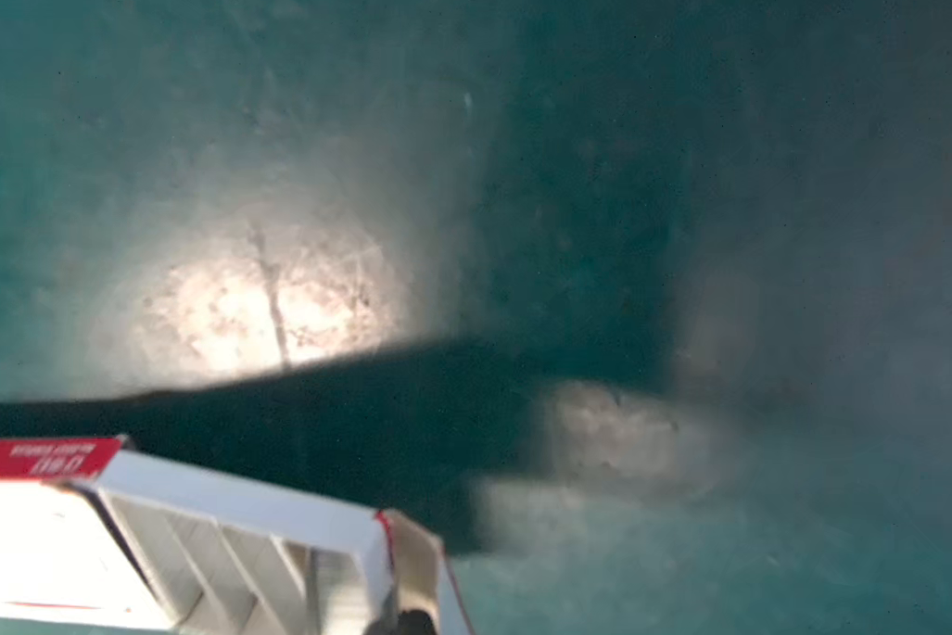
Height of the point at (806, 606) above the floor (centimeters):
0.0
